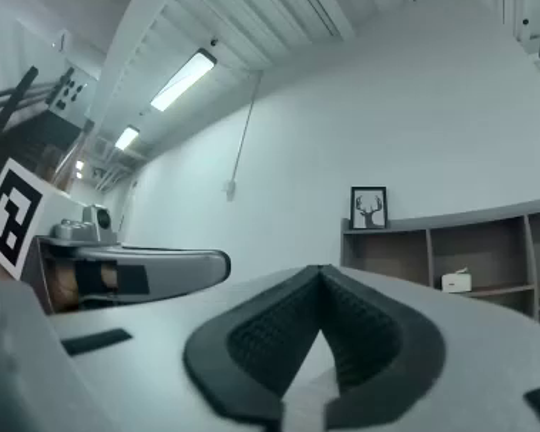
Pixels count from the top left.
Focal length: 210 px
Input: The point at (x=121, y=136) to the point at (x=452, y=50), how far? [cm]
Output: 437.3
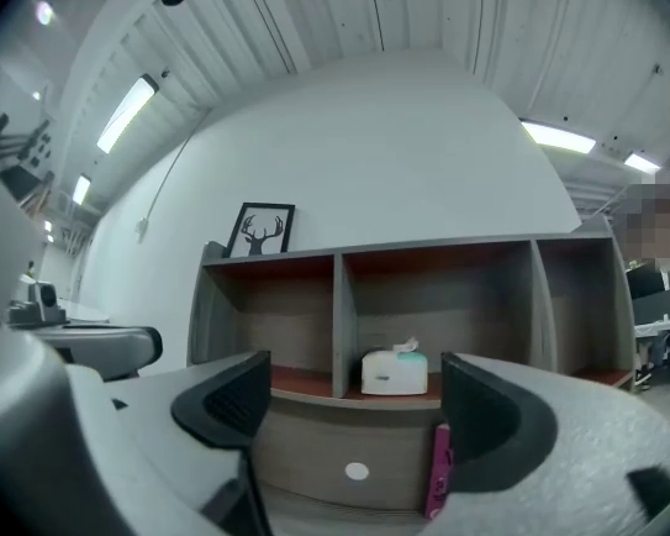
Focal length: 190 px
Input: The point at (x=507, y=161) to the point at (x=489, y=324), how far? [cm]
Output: 49.3
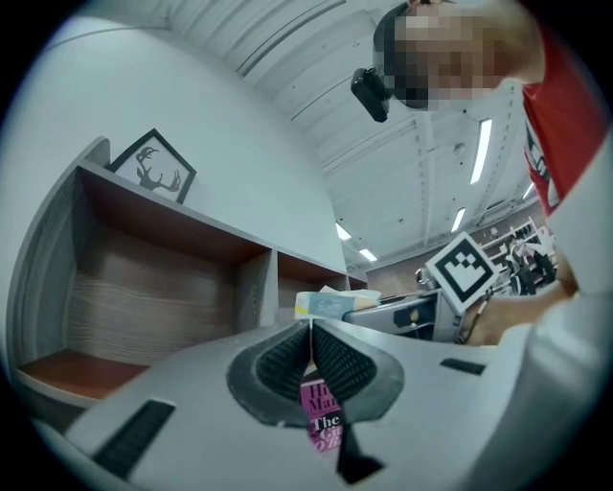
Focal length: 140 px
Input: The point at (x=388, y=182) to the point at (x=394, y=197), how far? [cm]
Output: 44.4
